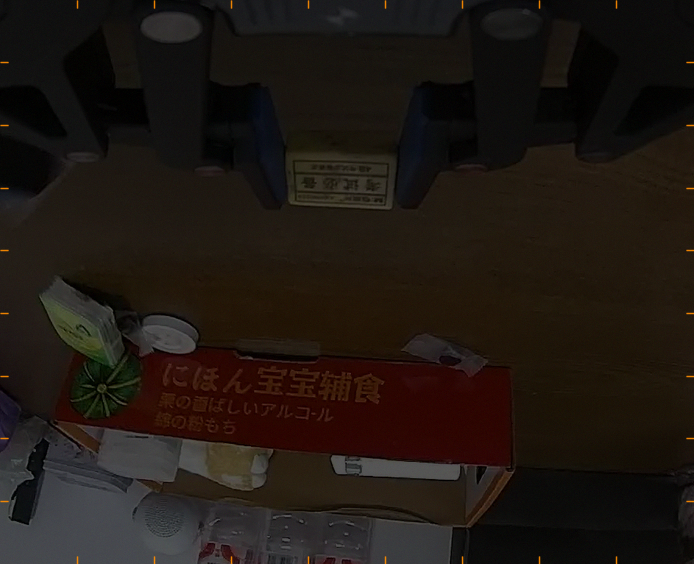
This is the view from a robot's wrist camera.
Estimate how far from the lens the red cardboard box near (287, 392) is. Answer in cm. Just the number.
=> 37.7
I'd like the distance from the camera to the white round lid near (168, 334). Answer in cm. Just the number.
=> 37.7
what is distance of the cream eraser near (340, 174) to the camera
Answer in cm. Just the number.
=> 12.8
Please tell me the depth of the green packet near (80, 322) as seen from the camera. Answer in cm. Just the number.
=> 33.6
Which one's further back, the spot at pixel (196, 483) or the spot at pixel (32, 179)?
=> spot at pixel (196, 483)
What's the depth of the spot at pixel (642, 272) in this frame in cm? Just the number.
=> 27.4
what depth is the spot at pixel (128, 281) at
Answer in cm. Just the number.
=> 34.0
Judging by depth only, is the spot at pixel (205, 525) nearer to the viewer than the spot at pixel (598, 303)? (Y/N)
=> N
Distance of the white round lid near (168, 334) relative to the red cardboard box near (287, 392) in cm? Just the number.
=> 8.9
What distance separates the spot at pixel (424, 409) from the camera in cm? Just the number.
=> 36.4
